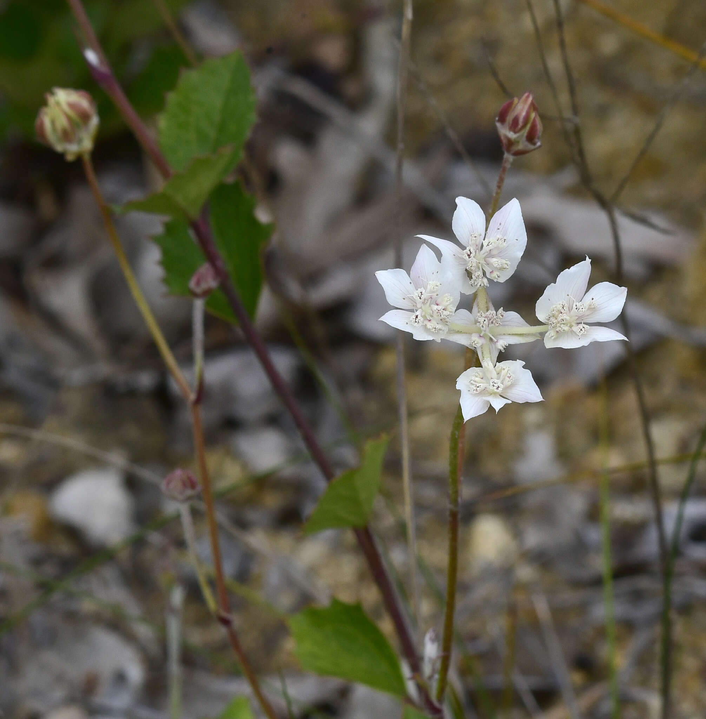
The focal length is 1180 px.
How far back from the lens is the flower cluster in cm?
16.3
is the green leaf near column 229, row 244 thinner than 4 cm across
yes
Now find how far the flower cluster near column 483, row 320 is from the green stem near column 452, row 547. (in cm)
3.3
